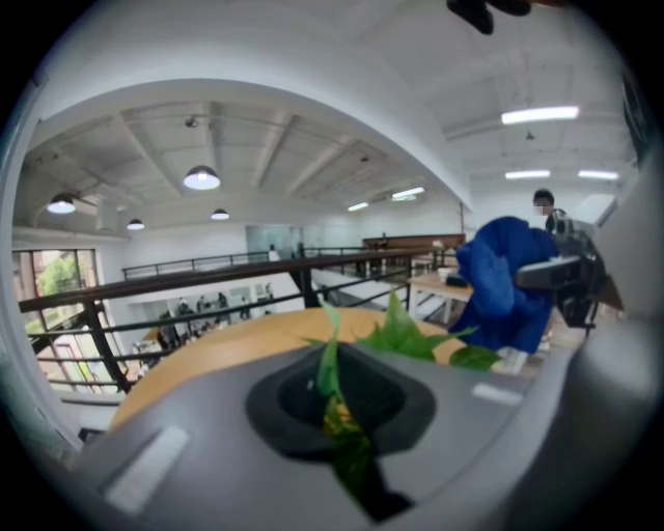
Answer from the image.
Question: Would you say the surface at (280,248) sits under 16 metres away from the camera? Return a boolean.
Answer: true

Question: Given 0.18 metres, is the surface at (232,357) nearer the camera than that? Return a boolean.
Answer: false

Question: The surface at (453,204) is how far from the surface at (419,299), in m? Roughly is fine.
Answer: 4.8

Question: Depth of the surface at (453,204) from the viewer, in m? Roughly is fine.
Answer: 4.6

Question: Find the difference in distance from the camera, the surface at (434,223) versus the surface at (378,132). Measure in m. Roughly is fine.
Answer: 4.1

